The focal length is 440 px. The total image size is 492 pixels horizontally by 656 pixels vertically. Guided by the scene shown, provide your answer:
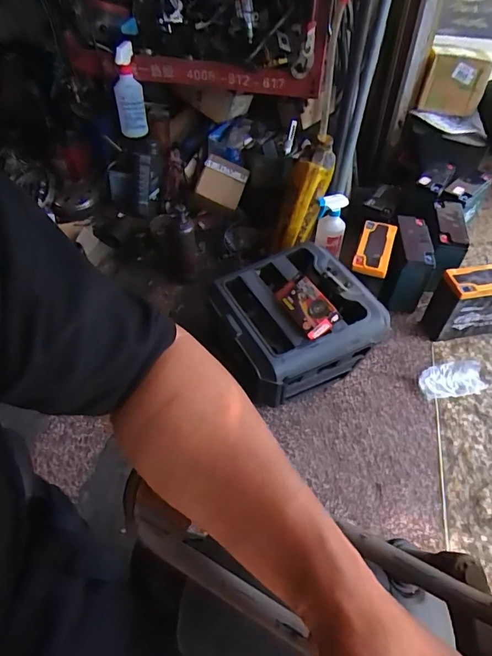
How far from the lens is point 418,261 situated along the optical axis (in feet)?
3.198

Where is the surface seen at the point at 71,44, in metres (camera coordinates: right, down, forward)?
(-0.407, -0.663, 1.023)

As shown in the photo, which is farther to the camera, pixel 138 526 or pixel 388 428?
pixel 388 428

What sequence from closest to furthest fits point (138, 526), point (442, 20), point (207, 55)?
point (138, 526) → point (207, 55) → point (442, 20)

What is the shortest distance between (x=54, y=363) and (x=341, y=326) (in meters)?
0.656

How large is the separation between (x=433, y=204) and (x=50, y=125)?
1.078 metres

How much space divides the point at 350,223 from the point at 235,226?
0.341 metres

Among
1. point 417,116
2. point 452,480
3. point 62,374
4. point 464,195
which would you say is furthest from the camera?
point 417,116

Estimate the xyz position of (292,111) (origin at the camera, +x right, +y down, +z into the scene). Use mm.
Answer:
(128, -603, 1215)

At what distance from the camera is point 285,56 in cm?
104.0

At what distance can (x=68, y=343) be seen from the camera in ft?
0.830

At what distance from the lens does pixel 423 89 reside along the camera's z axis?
1.291m

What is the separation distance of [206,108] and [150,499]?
1.207 metres

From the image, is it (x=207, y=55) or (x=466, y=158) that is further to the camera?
(x=466, y=158)

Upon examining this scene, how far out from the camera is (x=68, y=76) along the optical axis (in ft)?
3.584

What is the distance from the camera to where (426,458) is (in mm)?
857

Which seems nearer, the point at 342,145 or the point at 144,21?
the point at 144,21

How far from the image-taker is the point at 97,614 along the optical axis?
400mm

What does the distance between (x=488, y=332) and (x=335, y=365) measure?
46.0 cm

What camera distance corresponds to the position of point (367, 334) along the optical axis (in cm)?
84.5

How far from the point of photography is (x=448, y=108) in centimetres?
132.6

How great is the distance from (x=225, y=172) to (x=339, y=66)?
471 millimetres

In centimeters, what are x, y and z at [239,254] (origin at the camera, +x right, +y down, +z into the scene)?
(-1.9, -19.9, 119.2)
